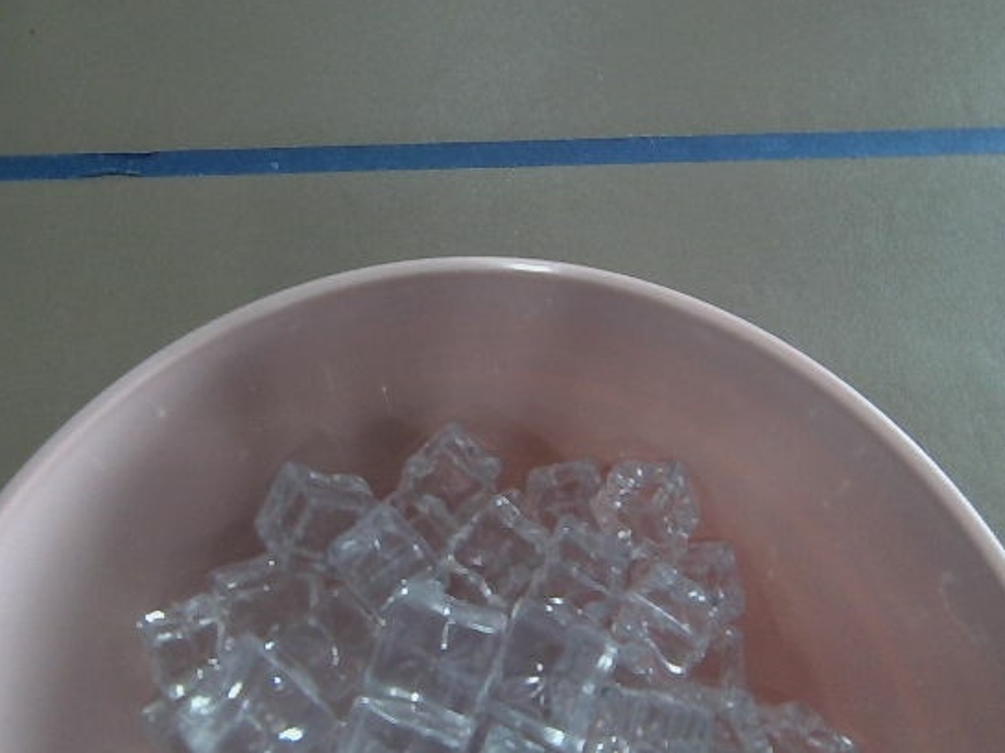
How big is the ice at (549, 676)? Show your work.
Actual span ~ 2.8 cm
Edge pixels: (528, 735), (572, 612)
Span in pixels = sqrt((572 - 528)**2 + (735 - 612)**2) = 131 px
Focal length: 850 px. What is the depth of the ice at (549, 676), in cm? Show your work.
Depth = focal length * actual span / span in pixels = 850 * 2.8 / 131 = 18.2 cm
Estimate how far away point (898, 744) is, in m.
0.176
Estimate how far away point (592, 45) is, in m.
0.306
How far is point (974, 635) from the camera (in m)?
0.154
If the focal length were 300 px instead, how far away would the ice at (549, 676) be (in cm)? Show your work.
Depth = focal length * actual span / span in pixels = 300 * 2.8 / 131 = 6.4 cm
